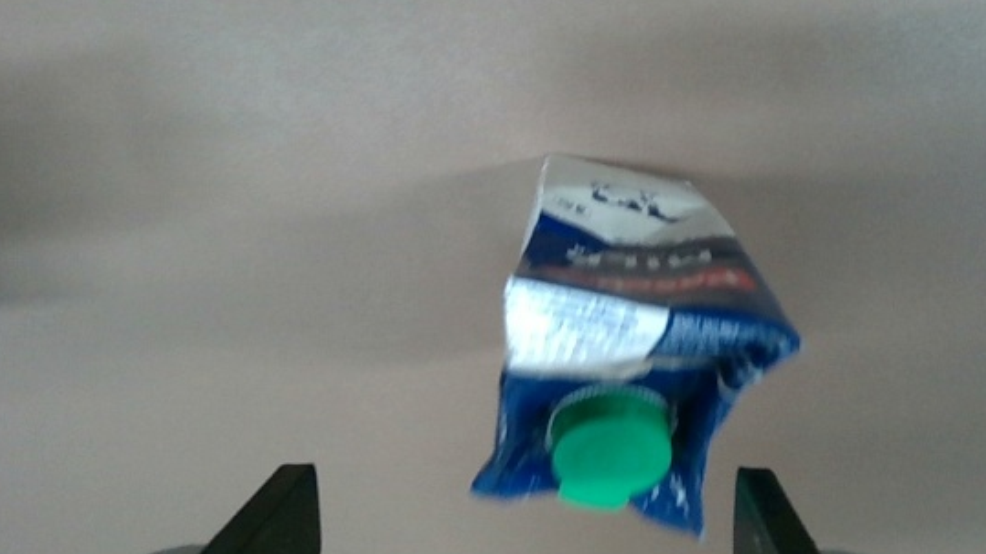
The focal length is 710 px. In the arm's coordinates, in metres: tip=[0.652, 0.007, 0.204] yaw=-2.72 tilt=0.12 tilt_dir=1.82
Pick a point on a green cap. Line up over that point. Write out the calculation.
Green cap: pixel (608, 430)
Spot straight below the gripper: (531, 478)
Gap right in the image ≈ 0.019 m
Gap up in the image ≈ 0.019 m
Image right, in the arm's axes = (cos(yaw), sin(yaw)) = (cos(-2.72), sin(-2.72)) = (-0.912, -0.409)
Image up, in the arm's axes = (-sin(yaw), cos(yaw)) = (0.409, -0.912)
Move = gap right × image right + gap up × image up = 0.019 × (-0.912, -0.409) + 0.019 × (0.409, -0.912) = (-0.010, -0.025) m
Goal = tip + move = (0.652, 0.007) + (-0.010, -0.025) = (0.642, -0.018) m
Length of the move = √((-0.010)² + (-0.025)²) = 0.027 m
Lined up to begin with (within 0.02 m)? 0.027 ≥ 0.02, so no
